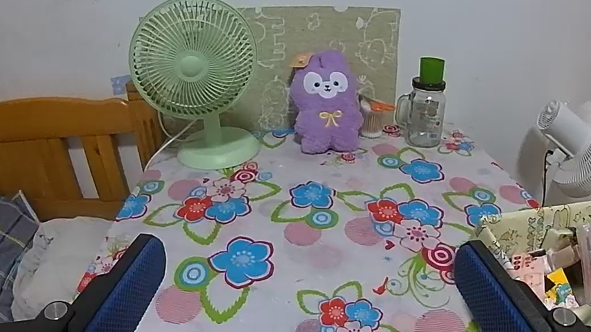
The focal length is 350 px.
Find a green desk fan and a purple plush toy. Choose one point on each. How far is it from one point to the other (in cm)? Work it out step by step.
Green desk fan: pixel (192, 60), depth ≈ 51.7 cm
Purple plush toy: pixel (324, 88), depth ≈ 70.5 cm
Offset across the image ≈ 21.7 cm
Depth offset = 70.5 − 51.7 = 18.8 cm
Distance = √(offset across the image² + depth offset²) = √(21.7² + 18.8²) = 28.7 cm
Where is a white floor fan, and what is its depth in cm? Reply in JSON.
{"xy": [585, 160], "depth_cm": 70.0}
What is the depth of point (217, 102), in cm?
58.6
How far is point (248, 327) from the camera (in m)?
0.330
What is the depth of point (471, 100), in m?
0.853
